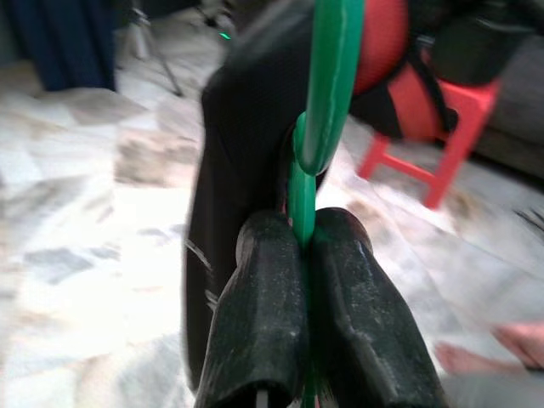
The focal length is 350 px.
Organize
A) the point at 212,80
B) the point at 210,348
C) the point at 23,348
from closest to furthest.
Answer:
the point at 210,348 < the point at 212,80 < the point at 23,348

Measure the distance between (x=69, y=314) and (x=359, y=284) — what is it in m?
1.023

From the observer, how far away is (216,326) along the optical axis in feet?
0.201

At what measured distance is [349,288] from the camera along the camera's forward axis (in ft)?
0.201

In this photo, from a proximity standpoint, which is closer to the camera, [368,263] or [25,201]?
[368,263]

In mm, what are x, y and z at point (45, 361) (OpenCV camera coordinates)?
(-558, 379, 801)

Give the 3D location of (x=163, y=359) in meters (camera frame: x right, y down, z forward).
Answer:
(-0.286, 0.386, 0.834)

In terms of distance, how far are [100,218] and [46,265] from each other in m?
0.202

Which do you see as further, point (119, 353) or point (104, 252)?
point (104, 252)

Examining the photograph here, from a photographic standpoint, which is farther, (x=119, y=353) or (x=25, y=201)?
(x=25, y=201)

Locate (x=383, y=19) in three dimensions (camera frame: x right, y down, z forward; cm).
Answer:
(3.8, -6.7, 12.4)

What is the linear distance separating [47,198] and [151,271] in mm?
473

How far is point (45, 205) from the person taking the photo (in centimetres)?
109.2

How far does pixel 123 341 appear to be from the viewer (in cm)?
84.7

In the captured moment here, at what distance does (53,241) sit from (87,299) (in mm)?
237

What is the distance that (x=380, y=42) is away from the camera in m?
0.128

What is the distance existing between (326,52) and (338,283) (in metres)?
0.041

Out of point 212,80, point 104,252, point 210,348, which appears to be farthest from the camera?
point 104,252

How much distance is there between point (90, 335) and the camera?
847mm

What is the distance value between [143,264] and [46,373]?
0.331 meters

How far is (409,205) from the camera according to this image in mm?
1303

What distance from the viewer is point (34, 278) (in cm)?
92.4

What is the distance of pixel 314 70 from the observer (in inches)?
2.39
